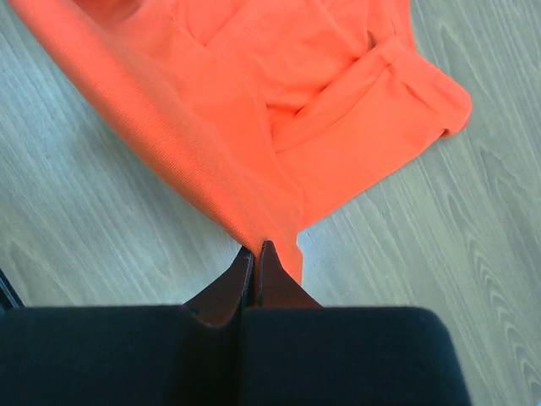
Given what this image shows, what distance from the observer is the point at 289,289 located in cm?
9.0

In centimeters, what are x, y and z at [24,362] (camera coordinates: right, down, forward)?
(-2.3, 1.5, 3.1)

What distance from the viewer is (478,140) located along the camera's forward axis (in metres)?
0.355

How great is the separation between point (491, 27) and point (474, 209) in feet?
0.641

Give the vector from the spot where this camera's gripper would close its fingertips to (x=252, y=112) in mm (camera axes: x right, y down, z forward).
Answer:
(-11, -97, 131)

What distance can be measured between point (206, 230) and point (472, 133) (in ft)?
0.974

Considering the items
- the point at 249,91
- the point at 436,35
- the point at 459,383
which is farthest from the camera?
the point at 436,35

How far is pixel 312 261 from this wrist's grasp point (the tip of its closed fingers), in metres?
0.182

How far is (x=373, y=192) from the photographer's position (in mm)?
332

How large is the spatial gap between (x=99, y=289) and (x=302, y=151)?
215 mm

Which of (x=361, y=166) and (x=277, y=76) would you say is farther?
(x=361, y=166)

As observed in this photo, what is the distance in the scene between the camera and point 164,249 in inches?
11.57

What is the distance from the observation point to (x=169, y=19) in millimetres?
270

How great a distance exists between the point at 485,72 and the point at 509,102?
0.145 ft

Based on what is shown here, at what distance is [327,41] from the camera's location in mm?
300

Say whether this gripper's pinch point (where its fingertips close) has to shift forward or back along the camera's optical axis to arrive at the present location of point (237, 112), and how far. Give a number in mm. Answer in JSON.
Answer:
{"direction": "forward", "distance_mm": 126}

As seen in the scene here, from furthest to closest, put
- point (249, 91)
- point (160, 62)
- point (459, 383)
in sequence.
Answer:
point (249, 91), point (160, 62), point (459, 383)

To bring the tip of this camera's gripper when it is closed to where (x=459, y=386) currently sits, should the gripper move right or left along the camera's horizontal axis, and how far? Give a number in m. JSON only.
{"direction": "right", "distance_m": 0.023}

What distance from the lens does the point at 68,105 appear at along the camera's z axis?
0.273m

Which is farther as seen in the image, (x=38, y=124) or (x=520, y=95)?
(x=520, y=95)

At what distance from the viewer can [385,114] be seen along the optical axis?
0.313 metres

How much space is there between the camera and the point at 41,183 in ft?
0.890

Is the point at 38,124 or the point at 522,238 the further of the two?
the point at 522,238

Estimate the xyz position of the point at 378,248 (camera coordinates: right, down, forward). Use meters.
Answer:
(0.107, 0.044, 0.336)

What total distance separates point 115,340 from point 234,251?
0.277 m

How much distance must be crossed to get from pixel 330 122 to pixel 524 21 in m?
0.260

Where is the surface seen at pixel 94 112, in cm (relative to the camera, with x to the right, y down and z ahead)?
(-15.0, -7.7, 27.7)
